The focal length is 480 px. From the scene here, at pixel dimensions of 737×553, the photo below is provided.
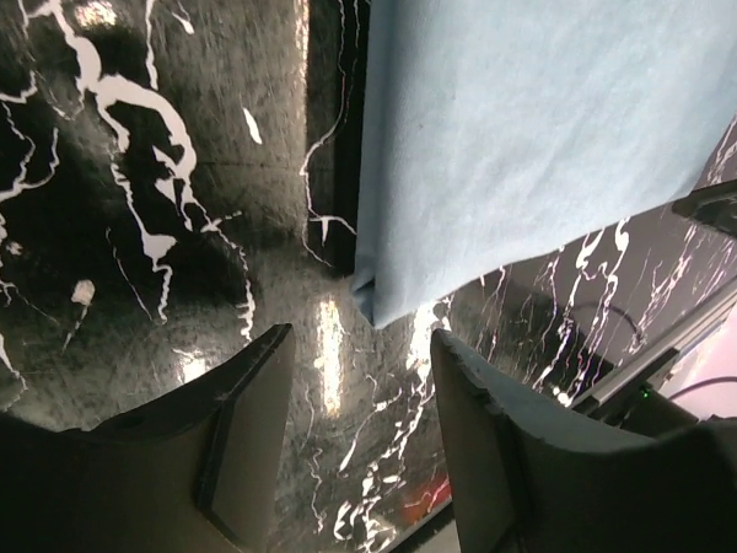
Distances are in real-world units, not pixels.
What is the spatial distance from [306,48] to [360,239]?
56 millimetres

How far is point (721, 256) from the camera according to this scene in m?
0.508

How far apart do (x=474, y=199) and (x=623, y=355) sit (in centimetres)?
37.5

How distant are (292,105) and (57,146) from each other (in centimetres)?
5.7

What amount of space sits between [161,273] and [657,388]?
630 mm

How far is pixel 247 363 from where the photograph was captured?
10.9 cm

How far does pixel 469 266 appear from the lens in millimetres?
177

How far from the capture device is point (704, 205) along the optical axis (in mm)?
266

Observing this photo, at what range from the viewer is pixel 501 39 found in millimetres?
134

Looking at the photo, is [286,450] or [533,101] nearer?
[533,101]

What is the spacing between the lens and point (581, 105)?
17.5 centimetres

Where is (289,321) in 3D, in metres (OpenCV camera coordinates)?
(-0.027, 0.015, 0.165)

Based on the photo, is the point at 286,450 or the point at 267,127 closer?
the point at 267,127

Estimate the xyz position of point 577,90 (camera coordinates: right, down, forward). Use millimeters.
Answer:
(74, -66, 169)

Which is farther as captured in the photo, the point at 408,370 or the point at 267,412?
the point at 408,370

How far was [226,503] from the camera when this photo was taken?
0.273 feet

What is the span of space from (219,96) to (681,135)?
0.238 meters

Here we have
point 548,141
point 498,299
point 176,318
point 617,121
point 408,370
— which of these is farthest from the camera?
point 498,299

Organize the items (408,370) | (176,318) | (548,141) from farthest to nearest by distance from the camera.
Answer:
(408,370), (548,141), (176,318)

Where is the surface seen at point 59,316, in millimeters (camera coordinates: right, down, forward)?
(-76, 10, 117)

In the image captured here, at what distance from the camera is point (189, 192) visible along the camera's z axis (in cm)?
12.2

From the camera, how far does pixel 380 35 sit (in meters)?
0.119
